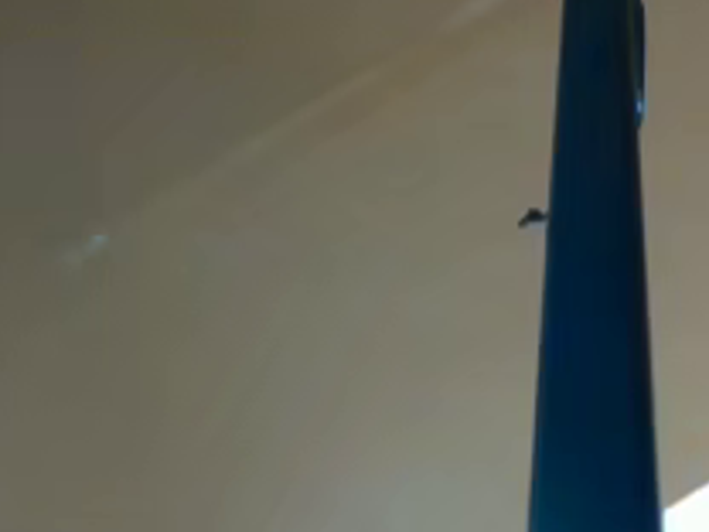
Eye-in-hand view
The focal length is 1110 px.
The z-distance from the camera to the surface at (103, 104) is 34 inches.
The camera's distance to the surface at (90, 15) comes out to 33 inches.
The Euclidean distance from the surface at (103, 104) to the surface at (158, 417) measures 9 inches.
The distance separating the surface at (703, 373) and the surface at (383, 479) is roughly 10 inches.
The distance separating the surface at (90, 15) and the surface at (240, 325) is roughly 10 inches.
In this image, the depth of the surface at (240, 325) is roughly 34 inches.
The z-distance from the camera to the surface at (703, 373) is 31 inches.
